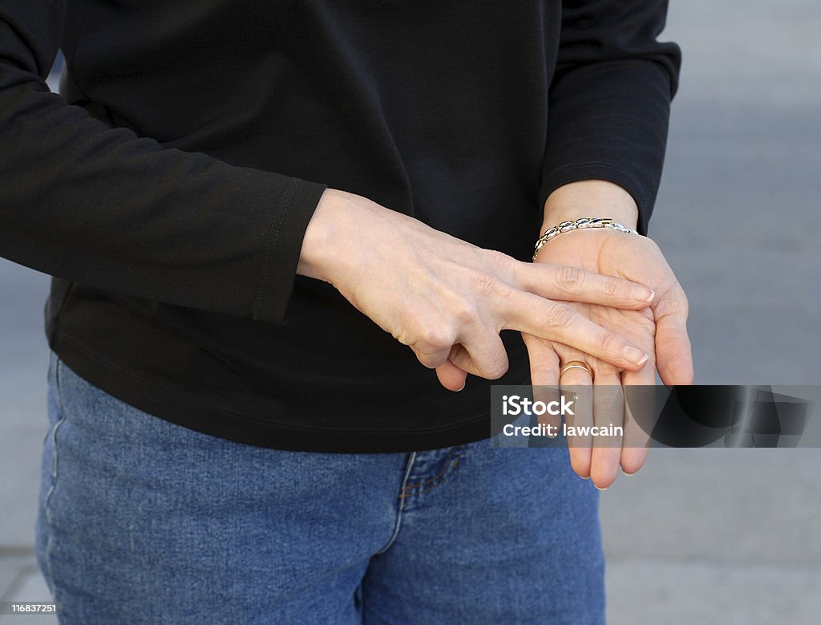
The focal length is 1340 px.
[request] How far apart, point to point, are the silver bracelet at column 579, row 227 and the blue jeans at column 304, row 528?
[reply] ~251 millimetres
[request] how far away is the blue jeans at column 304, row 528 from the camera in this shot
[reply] About 823 millimetres.
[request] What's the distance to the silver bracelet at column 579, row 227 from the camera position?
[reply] Its depth is about 824 millimetres.
